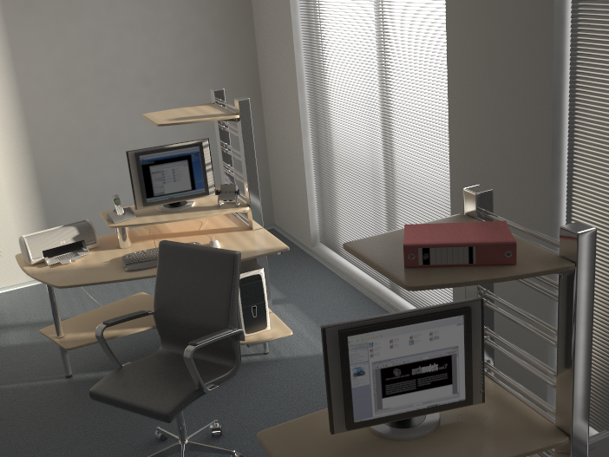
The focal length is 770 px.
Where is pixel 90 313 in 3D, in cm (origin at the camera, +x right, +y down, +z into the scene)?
(-138, 55, 498)

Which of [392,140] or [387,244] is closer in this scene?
[387,244]

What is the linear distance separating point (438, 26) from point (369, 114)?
3.49 ft

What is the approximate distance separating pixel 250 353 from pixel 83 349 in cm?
115

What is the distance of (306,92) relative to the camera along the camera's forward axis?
5930mm

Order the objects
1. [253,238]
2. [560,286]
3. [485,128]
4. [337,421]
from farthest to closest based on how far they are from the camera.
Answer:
[253,238] > [485,128] > [337,421] > [560,286]

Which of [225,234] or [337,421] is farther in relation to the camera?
[225,234]

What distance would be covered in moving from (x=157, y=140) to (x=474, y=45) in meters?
3.30

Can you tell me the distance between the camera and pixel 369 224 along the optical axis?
17.8 feet

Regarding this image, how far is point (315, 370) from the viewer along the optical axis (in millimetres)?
4617

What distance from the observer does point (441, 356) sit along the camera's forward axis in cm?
242

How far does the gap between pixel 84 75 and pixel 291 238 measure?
217cm

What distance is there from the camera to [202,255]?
3750 millimetres

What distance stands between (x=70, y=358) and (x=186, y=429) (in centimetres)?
126

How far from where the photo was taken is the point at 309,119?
236 inches

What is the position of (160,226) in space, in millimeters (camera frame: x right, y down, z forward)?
(-954, -12, 5083)

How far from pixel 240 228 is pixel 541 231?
2.00m

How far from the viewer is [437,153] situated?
4.42m

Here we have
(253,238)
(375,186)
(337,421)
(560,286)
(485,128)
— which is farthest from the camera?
(375,186)

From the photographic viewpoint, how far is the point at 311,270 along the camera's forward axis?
6042mm

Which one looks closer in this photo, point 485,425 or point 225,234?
point 485,425

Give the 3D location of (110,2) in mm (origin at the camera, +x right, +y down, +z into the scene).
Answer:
(-1496, -1747, 5899)

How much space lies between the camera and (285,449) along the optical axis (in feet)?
8.07
